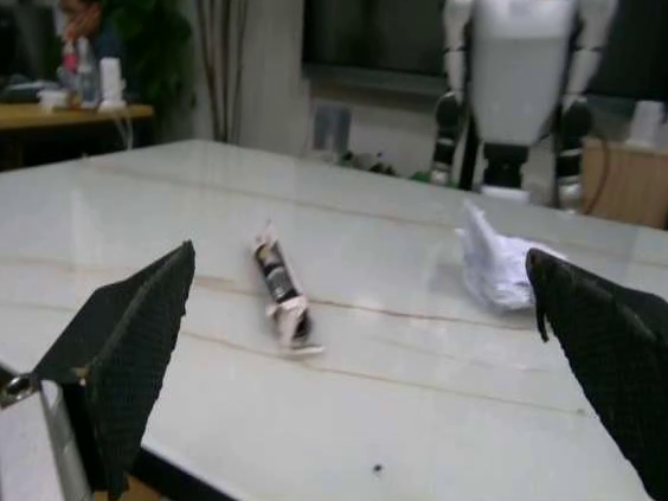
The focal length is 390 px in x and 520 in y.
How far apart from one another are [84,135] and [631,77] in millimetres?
2489

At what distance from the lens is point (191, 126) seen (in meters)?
3.002

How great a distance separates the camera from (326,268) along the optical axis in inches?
18.53

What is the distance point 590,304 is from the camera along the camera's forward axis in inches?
3.73

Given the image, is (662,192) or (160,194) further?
(662,192)

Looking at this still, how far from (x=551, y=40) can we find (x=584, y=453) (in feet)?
2.572

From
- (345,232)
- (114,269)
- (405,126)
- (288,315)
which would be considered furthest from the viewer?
(405,126)

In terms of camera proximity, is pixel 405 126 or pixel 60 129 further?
pixel 405 126

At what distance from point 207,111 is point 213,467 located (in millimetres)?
2977

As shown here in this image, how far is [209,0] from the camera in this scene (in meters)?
2.484

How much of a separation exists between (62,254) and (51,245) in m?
0.026

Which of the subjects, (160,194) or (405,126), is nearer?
(160,194)

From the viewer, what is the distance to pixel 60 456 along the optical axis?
0.060m

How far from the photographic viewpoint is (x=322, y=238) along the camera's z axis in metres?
0.555

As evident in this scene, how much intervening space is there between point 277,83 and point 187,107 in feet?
2.684

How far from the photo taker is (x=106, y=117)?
160.5 centimetres

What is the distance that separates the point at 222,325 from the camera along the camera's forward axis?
0.349 metres

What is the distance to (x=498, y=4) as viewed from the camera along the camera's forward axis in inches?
34.28

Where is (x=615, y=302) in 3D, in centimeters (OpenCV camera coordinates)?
(6.3, 0.9, 8.8)

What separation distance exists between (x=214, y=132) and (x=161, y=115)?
57.6 centimetres

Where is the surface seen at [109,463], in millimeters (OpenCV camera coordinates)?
(-44, 31, 72)

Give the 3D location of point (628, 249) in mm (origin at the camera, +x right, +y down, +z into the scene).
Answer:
(491, -1, 654)

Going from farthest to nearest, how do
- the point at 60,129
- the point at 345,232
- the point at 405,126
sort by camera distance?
the point at 405,126 → the point at 60,129 → the point at 345,232
